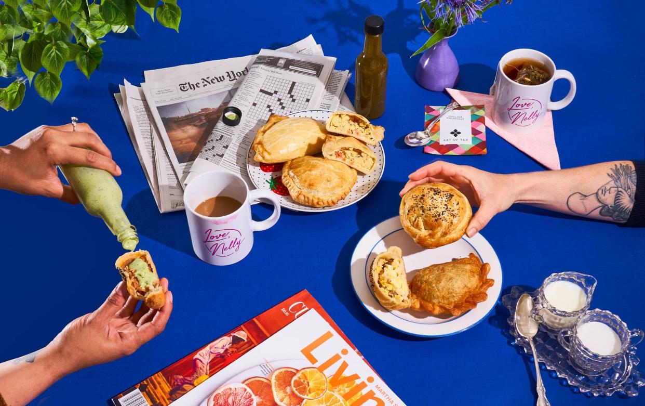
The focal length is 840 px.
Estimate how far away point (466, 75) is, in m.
1.310
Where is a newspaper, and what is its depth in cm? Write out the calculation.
Location: (164, 149)
Edge pixels: (135, 147), (346, 70)
Apparent size = √((346 − 135)² + (147 − 70)²) = 225 px
True size ≈ 33.0 cm
Distance = focal length × true size ÷ apparent size = 840 × 33.0 ÷ 225 = 123.2 cm
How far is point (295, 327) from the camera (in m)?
1.037
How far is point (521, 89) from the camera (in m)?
1.180
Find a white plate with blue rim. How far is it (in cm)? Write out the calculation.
Location: (412, 266)
Edge pixels: (352, 260), (496, 299)
Apparent size = √((496 − 352)² + (299 − 260)²) = 149 px
True size ≈ 19.1 cm
Distance = focal length × true size ÷ apparent size = 840 × 19.1 ÷ 149 = 107.7 cm
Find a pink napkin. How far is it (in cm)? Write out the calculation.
Location: (520, 141)
Edge pixels: (447, 88), (559, 158)
Apparent size = √((559 − 447)² + (158 − 88)²) = 132 px
True size ≈ 19.1 cm
Distance = focal length × true size ÷ apparent size = 840 × 19.1 ÷ 132 = 121.5 cm
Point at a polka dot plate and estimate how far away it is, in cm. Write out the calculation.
Location: (274, 174)
Edge pixels: (249, 173), (381, 174)
Apparent size = √((381 − 249)² + (174 − 173)²) = 132 px
True size ≈ 18.4 cm
Distance = focal length × true size ÷ apparent size = 840 × 18.4 ÷ 132 = 117.1 cm
